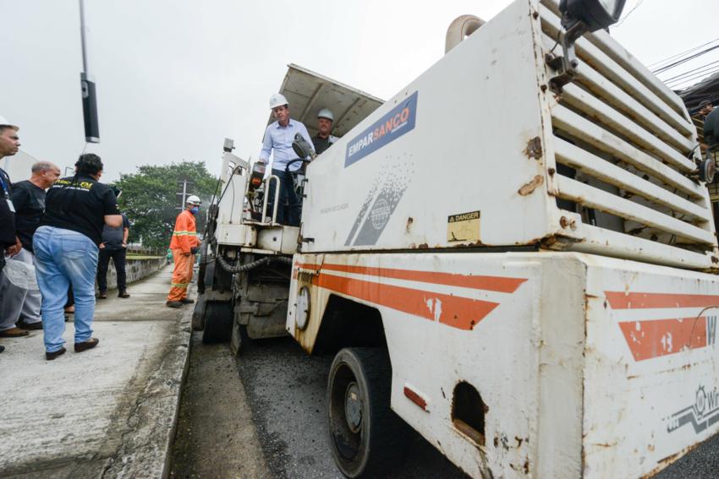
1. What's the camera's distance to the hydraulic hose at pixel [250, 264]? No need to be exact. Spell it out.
three hundred fifty-nine centimetres
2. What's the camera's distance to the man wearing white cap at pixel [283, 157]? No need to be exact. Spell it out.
four hundred thirteen centimetres
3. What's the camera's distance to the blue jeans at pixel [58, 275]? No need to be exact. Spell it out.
three hundred twenty-four centimetres
